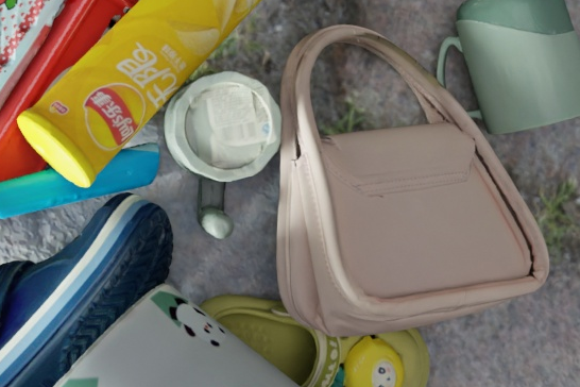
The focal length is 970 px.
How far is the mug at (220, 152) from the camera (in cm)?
73.4
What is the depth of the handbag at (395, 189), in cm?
72.9
